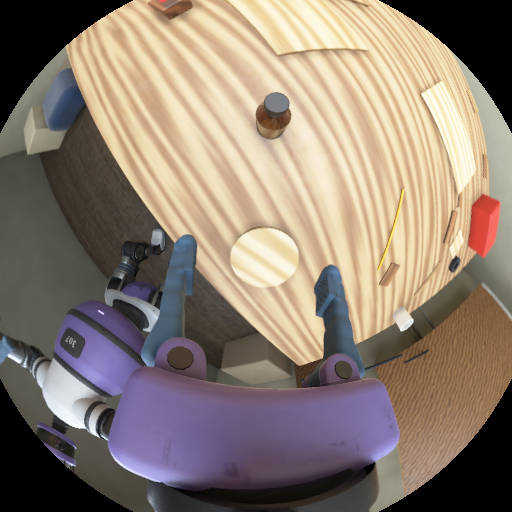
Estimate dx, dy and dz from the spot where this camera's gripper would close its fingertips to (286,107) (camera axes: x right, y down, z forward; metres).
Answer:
(0.034, -0.189, 0.016)

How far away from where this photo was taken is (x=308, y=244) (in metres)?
0.41

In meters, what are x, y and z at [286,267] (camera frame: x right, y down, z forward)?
(0.077, 0.029, 0.428)

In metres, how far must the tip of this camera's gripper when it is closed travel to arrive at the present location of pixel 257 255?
0.28

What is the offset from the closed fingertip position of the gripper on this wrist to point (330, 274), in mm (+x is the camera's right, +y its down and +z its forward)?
(54, 7, -13)

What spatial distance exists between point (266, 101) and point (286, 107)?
0.084 ft

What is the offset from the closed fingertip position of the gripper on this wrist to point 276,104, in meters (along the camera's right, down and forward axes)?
(0.022, -0.193, 0.015)

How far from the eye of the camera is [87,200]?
99.8 centimetres

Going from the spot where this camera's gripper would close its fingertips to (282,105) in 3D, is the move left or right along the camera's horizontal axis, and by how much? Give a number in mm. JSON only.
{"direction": "right", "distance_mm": 29}

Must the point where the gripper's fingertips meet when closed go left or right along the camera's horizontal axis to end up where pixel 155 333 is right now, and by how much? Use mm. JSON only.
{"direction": "left", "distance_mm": 43}

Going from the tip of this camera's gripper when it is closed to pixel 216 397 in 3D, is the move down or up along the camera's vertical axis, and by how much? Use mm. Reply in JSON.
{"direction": "down", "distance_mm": 27}

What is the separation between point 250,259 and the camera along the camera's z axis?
0.42m

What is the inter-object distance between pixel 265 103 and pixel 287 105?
27 mm

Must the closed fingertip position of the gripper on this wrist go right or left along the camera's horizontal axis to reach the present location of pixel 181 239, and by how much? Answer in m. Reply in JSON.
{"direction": "left", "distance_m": 0.056}

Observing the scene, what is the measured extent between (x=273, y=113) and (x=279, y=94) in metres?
0.03

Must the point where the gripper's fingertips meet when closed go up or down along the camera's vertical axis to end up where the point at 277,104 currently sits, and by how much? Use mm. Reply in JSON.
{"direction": "up", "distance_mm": 193}

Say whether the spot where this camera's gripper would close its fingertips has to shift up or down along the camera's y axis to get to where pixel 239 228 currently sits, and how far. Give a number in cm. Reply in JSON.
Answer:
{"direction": "up", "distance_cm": 7.1}

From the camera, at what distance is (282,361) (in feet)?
5.23

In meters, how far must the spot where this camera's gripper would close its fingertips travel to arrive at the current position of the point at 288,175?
0.27

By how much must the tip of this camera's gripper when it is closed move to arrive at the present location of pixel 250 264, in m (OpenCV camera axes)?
(-0.017, 0.014, 0.291)
